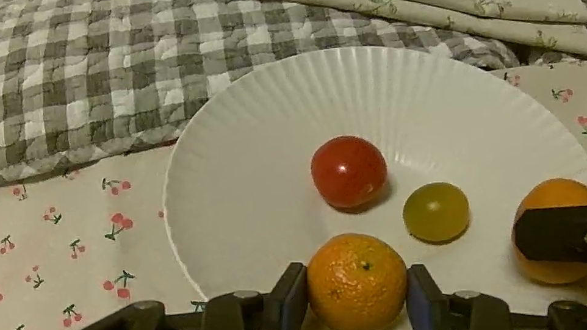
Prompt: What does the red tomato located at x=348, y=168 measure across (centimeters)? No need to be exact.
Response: roughly 4 cm

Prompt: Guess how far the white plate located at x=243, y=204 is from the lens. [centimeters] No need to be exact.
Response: roughly 21 cm

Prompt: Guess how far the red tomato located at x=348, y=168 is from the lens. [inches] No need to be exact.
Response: roughly 9 in

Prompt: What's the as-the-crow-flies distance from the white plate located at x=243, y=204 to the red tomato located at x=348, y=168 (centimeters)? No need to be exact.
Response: roughly 5 cm

